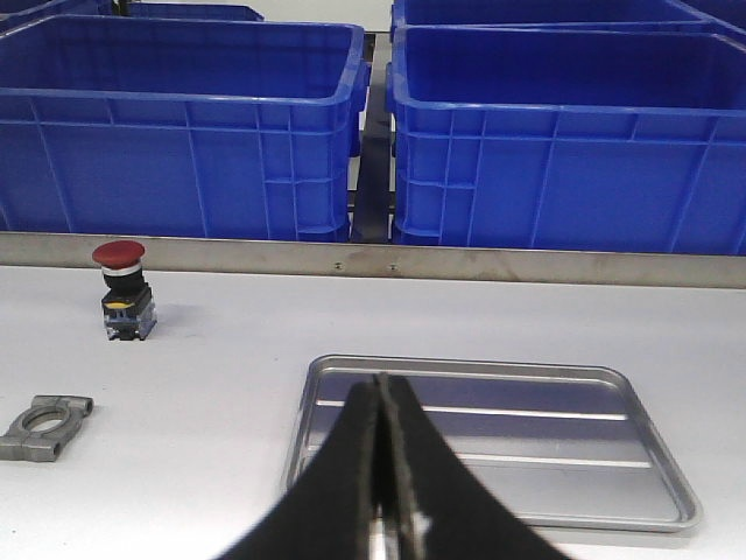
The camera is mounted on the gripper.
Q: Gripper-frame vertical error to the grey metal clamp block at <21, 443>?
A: Down 0.154 meters
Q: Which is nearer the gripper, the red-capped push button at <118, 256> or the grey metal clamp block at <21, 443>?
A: The grey metal clamp block
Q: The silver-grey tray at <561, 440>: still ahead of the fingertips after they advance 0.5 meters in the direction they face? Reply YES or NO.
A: NO
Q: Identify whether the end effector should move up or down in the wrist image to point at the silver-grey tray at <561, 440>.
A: Down
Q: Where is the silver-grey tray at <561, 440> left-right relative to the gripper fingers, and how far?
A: Right 0.122 meters
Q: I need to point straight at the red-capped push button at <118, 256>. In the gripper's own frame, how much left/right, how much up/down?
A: Left 0.203 meters / down 0.080 meters
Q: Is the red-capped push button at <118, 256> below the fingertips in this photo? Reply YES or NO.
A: NO
